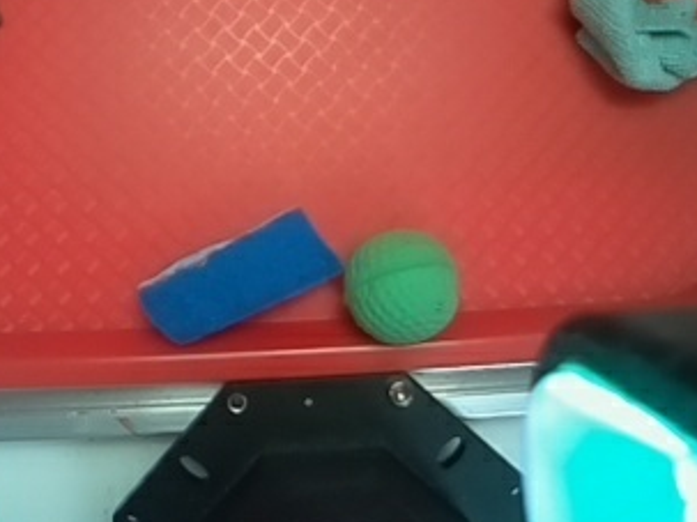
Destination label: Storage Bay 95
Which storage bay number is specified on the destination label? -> Bay 95
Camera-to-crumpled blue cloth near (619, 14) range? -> 28.1cm or so.
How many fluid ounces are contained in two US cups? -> 16 US fluid ounces
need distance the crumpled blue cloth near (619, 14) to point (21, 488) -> approx 28.8cm
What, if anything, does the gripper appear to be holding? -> Nothing visible
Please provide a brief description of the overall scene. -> A red textured surface with a raised edge holds a blue rectangular object and a green textured ball placed side by side. Part of a teal knitted item is visible in the upper right corner. Black hardware with screws and a blurred, bright cyan object appear along the bottom.
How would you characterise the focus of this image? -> The image is somewhat soft overall, with strong blur in the lower right corner.
